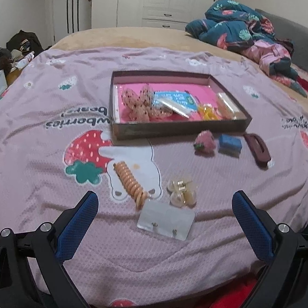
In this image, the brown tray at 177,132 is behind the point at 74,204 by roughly 0.11 metres.
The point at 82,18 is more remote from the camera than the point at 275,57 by 1.35 metres.
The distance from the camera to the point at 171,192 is 0.23 metres.
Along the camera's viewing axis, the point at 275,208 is 0.22 metres out.
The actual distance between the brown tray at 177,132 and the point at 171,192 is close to 0.12 metres.
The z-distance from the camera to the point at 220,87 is 0.42 metres.
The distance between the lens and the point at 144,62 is 0.51 metres.
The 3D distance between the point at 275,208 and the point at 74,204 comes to 0.32 metres.
